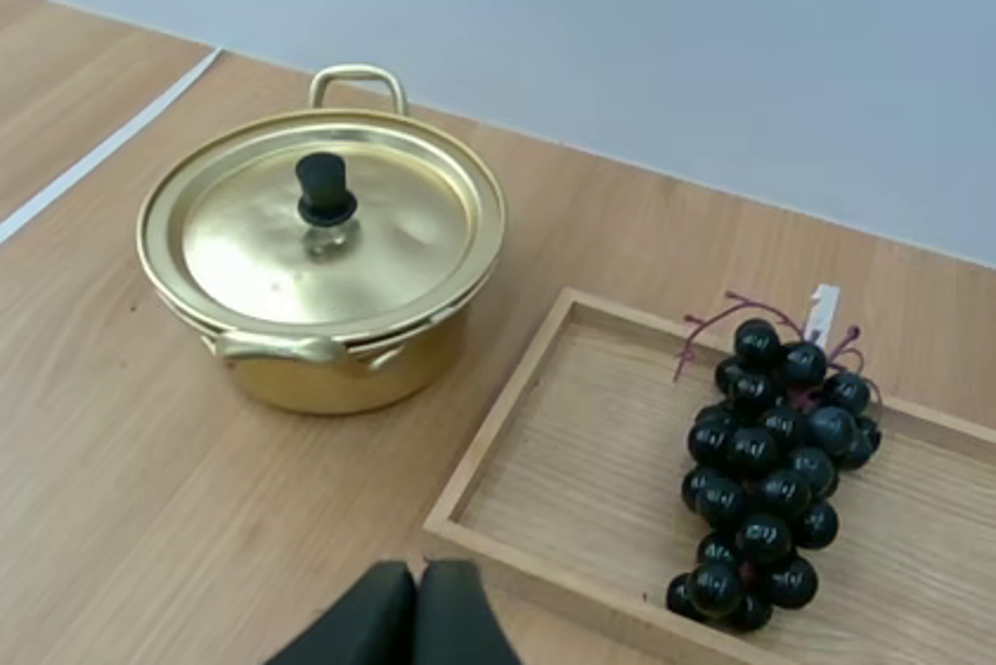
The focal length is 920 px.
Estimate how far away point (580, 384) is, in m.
0.453
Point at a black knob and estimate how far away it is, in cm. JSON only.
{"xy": [327, 204], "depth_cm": 41.6}
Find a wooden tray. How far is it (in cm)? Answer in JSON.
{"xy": [938, 651], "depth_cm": 36.8}
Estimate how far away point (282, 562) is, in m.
0.391
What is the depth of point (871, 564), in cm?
39.3
